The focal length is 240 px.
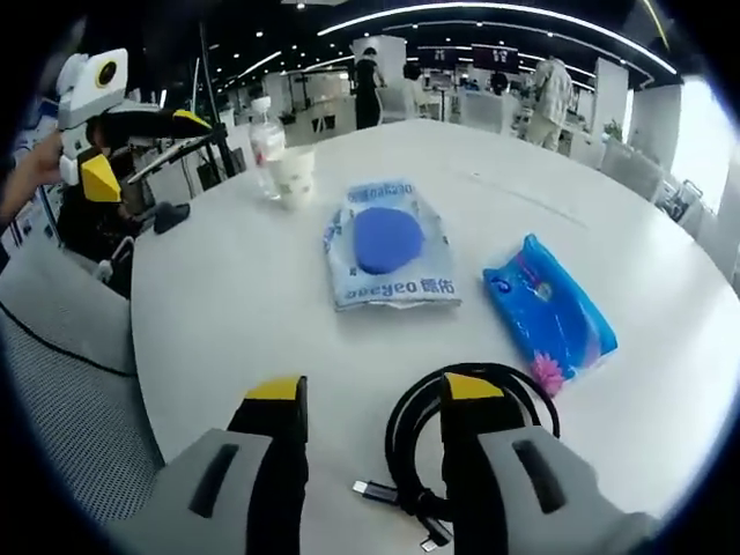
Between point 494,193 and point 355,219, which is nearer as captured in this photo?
point 355,219

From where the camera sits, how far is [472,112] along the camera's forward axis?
77.37 inches

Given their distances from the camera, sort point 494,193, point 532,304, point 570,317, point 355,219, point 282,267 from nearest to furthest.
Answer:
point 570,317 < point 532,304 < point 282,267 < point 355,219 < point 494,193

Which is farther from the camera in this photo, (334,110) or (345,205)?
(334,110)

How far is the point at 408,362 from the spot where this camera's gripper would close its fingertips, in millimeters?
41

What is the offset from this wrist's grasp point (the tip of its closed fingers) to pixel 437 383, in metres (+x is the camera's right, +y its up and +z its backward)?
(0.031, -0.018, -0.019)

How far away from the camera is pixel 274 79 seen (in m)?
3.876

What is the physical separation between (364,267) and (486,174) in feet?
1.176

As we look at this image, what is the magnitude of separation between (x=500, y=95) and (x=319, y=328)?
8.506ft

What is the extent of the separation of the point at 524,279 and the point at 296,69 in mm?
6159

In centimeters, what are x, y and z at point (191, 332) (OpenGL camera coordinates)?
(-18.2, -6.0, -19.0)

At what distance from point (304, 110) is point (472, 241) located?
5.706 meters

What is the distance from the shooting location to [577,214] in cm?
31.1

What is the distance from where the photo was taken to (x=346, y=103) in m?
3.691

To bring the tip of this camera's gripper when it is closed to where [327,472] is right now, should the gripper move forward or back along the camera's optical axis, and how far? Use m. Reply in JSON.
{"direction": "back", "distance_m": 0.018}

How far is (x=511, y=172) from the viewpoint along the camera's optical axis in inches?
17.22

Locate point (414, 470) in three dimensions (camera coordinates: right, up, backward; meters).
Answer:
(0.024, -0.114, -0.106)

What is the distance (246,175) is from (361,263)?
485mm

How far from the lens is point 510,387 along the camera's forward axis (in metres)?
0.134

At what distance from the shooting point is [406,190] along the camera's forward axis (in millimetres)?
319

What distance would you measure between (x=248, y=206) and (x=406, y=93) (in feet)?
9.206

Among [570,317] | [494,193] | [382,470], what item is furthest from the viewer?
[494,193]

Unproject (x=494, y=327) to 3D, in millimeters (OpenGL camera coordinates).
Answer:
(99, -45, -179)

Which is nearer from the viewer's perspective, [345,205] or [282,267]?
[282,267]

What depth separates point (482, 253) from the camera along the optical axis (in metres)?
0.247

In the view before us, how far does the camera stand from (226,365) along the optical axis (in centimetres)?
16.6

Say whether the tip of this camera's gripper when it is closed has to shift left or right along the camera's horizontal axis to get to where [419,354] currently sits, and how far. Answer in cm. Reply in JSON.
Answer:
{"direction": "right", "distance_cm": 2.2}
